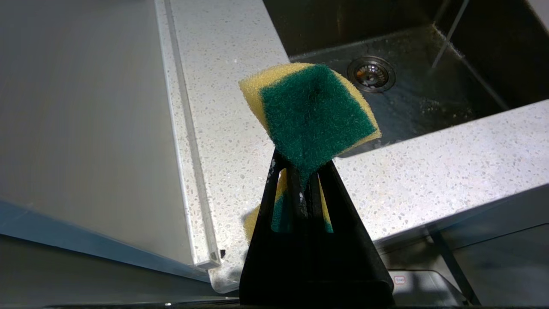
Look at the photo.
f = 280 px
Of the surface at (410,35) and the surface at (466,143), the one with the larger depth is the surface at (410,35).
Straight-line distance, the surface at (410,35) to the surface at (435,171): 61 centimeters.
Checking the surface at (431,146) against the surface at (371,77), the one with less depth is the surface at (431,146).
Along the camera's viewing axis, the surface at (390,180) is 28 centimeters out.
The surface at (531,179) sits 28 centimeters from the camera.
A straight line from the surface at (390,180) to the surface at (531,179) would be 14 centimeters long.
